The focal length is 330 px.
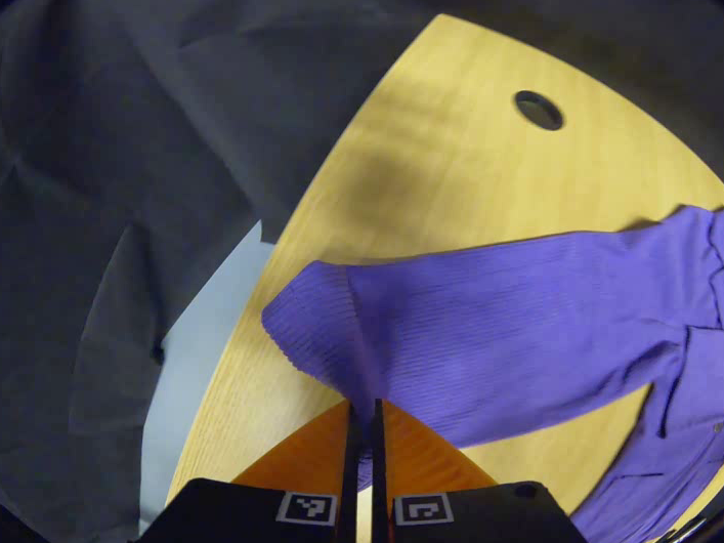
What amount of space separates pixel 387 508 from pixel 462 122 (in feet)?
0.961

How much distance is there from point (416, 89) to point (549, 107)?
14.3cm

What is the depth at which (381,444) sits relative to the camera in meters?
0.101

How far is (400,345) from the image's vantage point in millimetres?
202

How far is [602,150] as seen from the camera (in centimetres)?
24.6

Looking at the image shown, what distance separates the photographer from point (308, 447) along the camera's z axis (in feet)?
0.318

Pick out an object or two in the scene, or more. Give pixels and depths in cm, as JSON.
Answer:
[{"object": "dark cloth wall", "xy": [117, 155], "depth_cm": 37.5}, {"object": "wooden table", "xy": [444, 165], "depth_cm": 23.6}]

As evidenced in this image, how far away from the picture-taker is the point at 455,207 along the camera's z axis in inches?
8.96

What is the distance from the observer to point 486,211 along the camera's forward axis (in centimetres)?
22.7

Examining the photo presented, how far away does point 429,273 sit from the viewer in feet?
0.700

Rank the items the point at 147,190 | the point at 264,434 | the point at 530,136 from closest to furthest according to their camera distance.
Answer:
the point at 264,434 → the point at 530,136 → the point at 147,190

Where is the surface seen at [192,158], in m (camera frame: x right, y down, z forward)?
(-0.299, -0.227, 0.490)

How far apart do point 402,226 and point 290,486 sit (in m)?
0.190

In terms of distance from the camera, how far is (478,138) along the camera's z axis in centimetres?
24.2

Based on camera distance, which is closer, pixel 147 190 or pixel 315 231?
pixel 315 231

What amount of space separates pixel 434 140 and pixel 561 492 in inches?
14.05

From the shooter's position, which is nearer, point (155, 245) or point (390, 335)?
point (390, 335)

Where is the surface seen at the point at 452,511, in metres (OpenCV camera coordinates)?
(0.021, 0.064, 0.055)
